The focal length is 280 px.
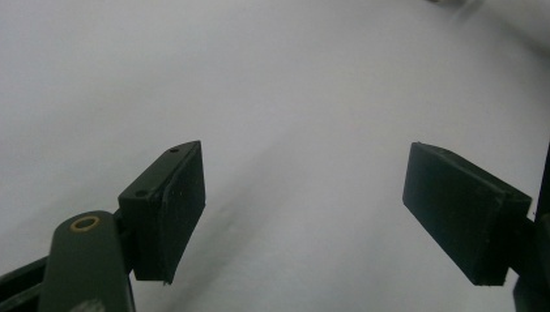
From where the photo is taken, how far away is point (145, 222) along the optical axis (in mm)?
66

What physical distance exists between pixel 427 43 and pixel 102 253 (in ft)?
0.995

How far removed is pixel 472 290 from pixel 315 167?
113mm

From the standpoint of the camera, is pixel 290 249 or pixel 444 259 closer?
pixel 290 249

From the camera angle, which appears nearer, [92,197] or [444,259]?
[92,197]

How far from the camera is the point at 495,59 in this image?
28.5 cm

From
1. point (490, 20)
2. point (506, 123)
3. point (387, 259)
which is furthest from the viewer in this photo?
point (490, 20)

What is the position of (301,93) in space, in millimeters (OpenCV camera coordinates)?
(18, -43, 195)

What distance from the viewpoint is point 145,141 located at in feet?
0.493

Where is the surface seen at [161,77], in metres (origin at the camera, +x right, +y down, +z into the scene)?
(-0.069, -0.047, 0.171)

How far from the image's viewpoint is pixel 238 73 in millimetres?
188

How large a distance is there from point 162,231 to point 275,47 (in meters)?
0.174

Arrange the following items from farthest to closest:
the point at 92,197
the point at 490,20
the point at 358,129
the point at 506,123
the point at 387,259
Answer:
the point at 490,20
the point at 506,123
the point at 358,129
the point at 387,259
the point at 92,197

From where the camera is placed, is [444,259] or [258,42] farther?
[258,42]

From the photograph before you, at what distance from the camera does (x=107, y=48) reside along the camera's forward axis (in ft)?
0.559

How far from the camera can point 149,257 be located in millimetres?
69

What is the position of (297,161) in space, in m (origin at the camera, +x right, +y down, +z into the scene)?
(0.013, 0.003, 0.169)

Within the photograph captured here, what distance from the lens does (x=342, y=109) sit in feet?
0.651

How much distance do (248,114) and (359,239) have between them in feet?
0.321

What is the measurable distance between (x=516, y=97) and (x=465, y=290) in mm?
207

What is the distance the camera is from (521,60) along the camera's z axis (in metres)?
0.298

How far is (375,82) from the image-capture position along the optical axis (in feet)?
0.724

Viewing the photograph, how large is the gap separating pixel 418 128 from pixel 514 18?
0.858ft
